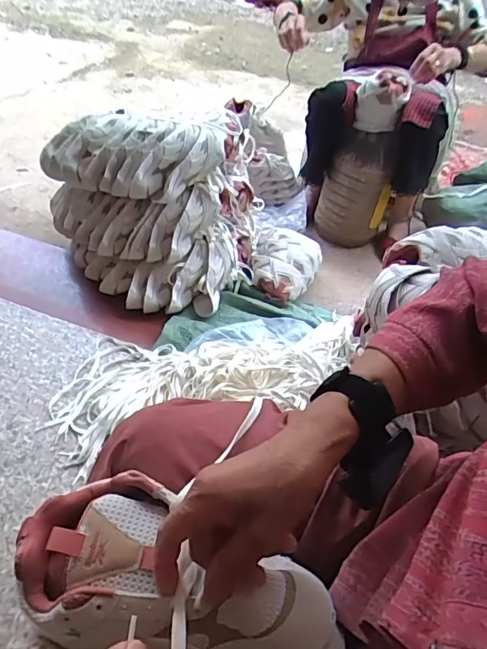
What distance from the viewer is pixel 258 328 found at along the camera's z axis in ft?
3.594

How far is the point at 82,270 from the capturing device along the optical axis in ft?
3.971

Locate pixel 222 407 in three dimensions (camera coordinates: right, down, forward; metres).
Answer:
(-0.021, 0.085, 0.491)

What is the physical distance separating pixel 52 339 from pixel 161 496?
31.08 inches

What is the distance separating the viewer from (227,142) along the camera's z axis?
106.8cm

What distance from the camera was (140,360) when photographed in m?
1.003

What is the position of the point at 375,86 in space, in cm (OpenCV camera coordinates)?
(34.9, -62.7, 125.9)

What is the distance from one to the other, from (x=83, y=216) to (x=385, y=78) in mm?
871

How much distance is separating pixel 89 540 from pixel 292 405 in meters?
0.547

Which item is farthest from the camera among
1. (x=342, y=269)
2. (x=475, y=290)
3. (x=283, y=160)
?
(x=283, y=160)

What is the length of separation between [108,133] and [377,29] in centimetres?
104.0

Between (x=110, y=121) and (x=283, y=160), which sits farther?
(x=283, y=160)

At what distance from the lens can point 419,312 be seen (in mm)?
388

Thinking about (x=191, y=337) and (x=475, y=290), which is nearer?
(x=475, y=290)

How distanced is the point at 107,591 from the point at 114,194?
900 millimetres

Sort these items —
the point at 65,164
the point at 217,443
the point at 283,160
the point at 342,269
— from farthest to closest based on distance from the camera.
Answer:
the point at 283,160, the point at 342,269, the point at 65,164, the point at 217,443

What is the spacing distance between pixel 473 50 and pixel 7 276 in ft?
4.935

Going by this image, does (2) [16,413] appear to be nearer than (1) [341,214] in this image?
Yes

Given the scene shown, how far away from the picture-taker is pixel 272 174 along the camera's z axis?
5.227 ft

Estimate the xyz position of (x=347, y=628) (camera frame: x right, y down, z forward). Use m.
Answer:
(0.075, 0.220, 0.346)

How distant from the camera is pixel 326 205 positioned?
4.906 ft

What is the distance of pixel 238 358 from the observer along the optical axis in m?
0.952

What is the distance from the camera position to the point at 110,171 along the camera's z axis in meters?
1.027
